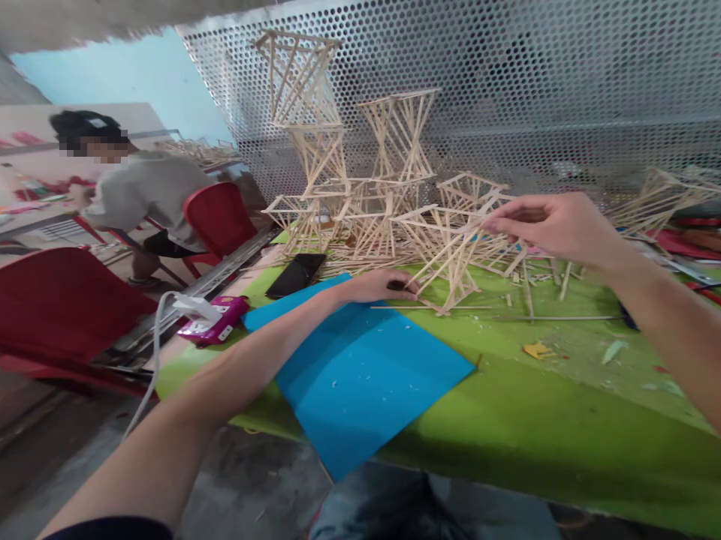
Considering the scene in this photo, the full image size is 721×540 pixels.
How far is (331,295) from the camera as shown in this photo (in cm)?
35.9

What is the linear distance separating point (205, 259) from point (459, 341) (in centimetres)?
159.7

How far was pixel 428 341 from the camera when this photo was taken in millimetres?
332

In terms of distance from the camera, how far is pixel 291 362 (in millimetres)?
325

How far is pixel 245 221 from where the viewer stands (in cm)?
163.6

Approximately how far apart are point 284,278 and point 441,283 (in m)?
0.682

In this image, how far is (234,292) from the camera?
18.75 inches

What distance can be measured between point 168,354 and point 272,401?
0.200 metres

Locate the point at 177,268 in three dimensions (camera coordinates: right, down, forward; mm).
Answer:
(-1625, -13, 2158)

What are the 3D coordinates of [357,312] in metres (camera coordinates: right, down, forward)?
(-0.005, 0.094, 0.393)

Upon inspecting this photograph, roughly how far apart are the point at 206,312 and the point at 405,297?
0.304 metres

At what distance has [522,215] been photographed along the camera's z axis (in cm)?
27.8

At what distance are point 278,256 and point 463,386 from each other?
0.493 m

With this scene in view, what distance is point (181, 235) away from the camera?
3.994ft

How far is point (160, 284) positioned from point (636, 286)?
2.505 m

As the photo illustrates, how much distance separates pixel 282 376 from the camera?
307mm

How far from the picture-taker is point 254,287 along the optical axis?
478 millimetres

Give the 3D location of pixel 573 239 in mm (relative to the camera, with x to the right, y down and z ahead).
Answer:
(205, -39, 222)
